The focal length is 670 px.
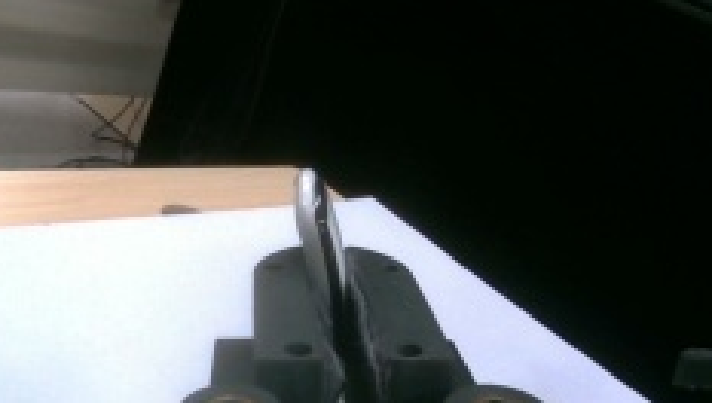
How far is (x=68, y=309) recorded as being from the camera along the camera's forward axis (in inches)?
13.80

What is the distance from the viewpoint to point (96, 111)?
210.6 cm

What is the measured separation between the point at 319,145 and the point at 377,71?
21.4 cm

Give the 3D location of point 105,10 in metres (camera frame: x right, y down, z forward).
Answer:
(-0.612, -0.467, 1.594)

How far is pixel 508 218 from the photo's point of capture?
1330 millimetres

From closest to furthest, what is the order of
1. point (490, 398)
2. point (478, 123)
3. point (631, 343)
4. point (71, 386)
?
point (490, 398)
point (71, 386)
point (631, 343)
point (478, 123)

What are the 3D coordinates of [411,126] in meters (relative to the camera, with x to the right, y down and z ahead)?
(0.108, -0.153, 1.432)

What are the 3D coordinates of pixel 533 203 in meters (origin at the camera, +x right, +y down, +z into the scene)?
(0.325, 0.006, 1.303)

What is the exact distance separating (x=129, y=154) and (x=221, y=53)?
2.305 feet

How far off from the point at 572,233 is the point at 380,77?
50.9 centimetres

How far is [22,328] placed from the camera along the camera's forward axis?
321 mm

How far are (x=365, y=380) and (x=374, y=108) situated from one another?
1410 millimetres

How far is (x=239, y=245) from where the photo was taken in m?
0.509

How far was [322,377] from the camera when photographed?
0.077 meters

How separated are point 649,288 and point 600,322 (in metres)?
0.102

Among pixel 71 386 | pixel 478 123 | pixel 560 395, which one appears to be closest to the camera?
pixel 71 386

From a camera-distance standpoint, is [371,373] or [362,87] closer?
[371,373]

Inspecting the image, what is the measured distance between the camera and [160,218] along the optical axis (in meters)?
0.489

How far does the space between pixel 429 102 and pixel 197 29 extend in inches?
20.02

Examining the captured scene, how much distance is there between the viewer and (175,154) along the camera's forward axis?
1.549 metres

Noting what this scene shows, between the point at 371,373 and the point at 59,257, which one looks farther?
the point at 59,257

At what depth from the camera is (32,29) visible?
147.1cm

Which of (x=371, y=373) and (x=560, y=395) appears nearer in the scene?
(x=371, y=373)
